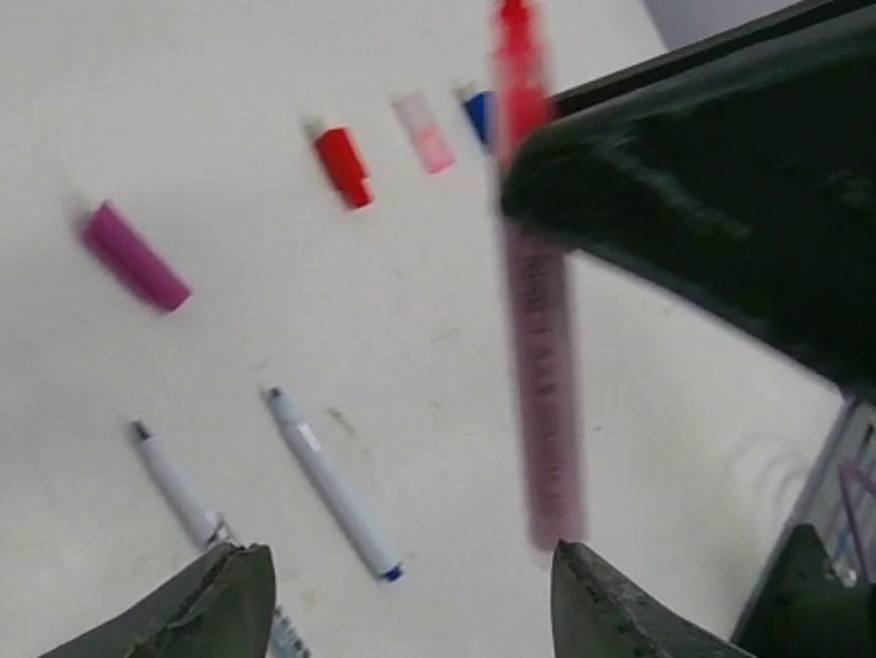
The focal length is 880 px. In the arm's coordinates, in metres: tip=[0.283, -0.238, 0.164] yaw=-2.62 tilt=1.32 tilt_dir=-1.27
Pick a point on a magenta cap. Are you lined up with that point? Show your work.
Magenta cap: pixel (114, 239)
Spot straight below the gripper: (70, 656)
Gap right in the picture ≈ -0.008 m (measured parallel to the ground, though from here the point appears right of the landing spot)
Gap up in the picture ≈ 0.136 m
Picture right, in the arm's axes = (cos(yaw), sin(yaw)) = (cos(-2.62), sin(-2.62)) = (-0.867, -0.498)
Picture up, in the arm's axes = (-sin(yaw), cos(yaw)) = (0.498, -0.867)
Move = gap right × picture right + gap up × picture up = -0.008 × (-0.867, -0.498) + 0.136 × (0.498, -0.867) = (0.075, -0.114) m
New position = tip + move = (0.283, -0.238) + (0.075, -0.114) = (0.358, -0.352) m
Length of the move = √(0.075² + (-0.114)²) = 0.136 m
Lined up (within 0.02 m)? 0.136 ≥ 0.02, so no
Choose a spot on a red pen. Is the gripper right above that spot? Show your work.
Red pen: pixel (537, 270)
Spot straight below the gripper: (70, 656)
Gap right in the picture ≈ -0.002 m
Gap up in the picture ≈ 0.041 m
Picture right, in the arm's axes = (cos(yaw), sin(yaw)) = (cos(-2.62), sin(-2.62)) = (-0.867, -0.498)
Picture up, in the arm's axes = (-sin(yaw), cos(yaw)) = (0.498, -0.867)
Move = gap right × picture right + gap up × picture up = -0.002 × (-0.867, -0.498) + 0.041 × (0.498, -0.867) = (0.022, -0.035) m
New position = tip + move = (0.283, -0.238) + (0.022, -0.035) = (0.305, -0.273) m
Length of the move = √(0.022² + (-0.035)²) = 0.041 m
Lined up (within 0.02 m)? 0.041 ≥ 0.02, so no
